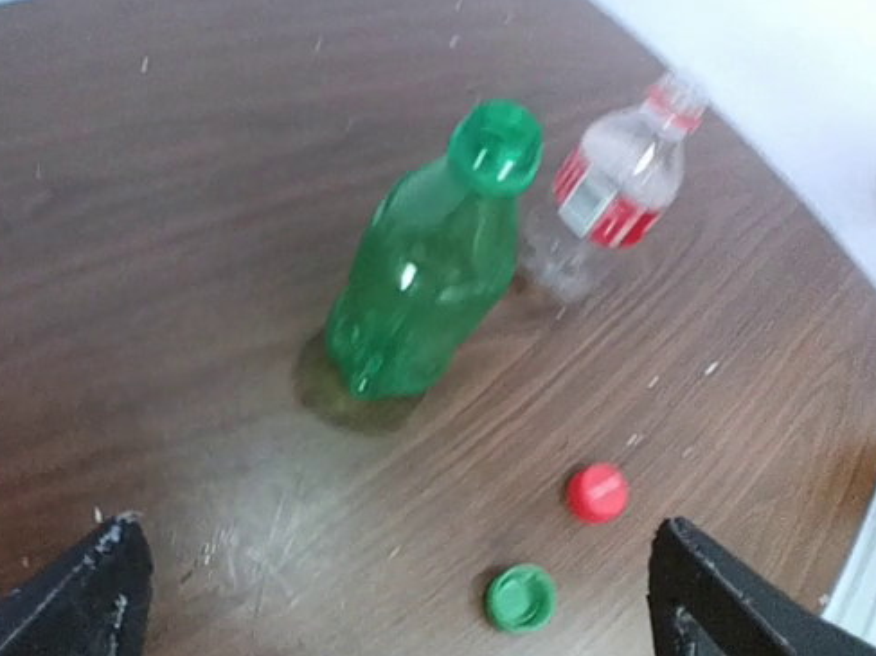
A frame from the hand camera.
<question>Compare the true physical dimensions of the green bottle and the red cap at [599, 489]. Which is smaller?
Options: the red cap | the green bottle</question>
<answer>the red cap</answer>
<question>In comparison with the green bottle, is the red cap at [599, 489] positioned left or right in the photo?
Options: right | left</question>
<answer>right</answer>
<question>Quick one: in the image, is the green cap at [524, 595] down or up from the red cap at [599, 489]?
Options: up | down</question>
<answer>down</answer>
<question>To get to the green bottle, what vertical direction in the photo does the red cap at [599, 489] need to move in?
Options: down | up</question>
<answer>up</answer>
